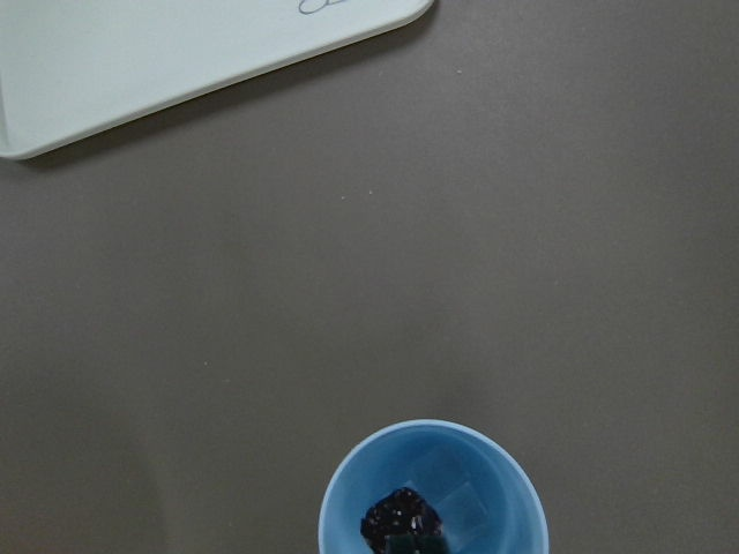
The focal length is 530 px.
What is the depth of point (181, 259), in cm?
30.7
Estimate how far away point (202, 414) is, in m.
0.285
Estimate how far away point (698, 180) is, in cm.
27.9
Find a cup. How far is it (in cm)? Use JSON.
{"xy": [480, 493], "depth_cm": 24.1}
